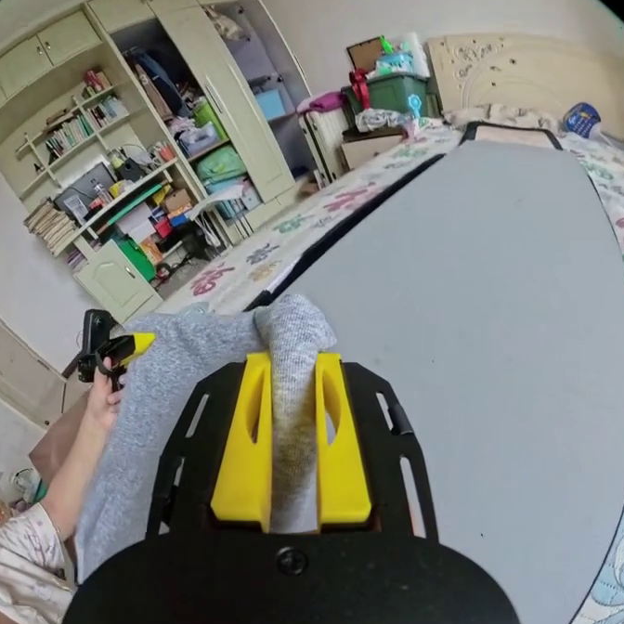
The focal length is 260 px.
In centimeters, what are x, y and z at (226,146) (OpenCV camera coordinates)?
(-90.3, -188.0, 254.9)

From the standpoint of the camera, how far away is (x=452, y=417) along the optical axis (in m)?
0.21

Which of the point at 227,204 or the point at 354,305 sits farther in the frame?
the point at 227,204

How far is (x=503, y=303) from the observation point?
0.29 metres

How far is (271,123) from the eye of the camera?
111.75 inches

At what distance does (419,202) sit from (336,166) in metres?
2.25

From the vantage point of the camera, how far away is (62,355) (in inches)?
93.41

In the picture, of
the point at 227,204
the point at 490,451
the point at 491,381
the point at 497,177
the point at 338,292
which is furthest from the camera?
the point at 227,204

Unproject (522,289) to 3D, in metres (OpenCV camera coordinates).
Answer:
(0.291, -0.043, 0.299)

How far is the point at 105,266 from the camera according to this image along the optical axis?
2.04 m

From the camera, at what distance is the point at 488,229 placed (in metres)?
0.42

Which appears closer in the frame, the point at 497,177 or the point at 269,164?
the point at 497,177

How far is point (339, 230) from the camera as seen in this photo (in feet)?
2.09

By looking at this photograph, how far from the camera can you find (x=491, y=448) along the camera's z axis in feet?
0.57

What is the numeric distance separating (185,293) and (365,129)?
79.34 inches

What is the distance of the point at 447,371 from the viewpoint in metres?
0.25

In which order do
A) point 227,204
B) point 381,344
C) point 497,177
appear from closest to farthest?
point 381,344 → point 497,177 → point 227,204

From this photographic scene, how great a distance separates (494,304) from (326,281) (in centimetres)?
27.7

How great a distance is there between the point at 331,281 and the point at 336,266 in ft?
0.16

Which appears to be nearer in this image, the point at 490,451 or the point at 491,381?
the point at 490,451

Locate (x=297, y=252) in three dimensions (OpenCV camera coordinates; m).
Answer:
(-0.033, -0.146, 0.630)

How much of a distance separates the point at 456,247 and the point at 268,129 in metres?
3.12

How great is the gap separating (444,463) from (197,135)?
10.451 ft
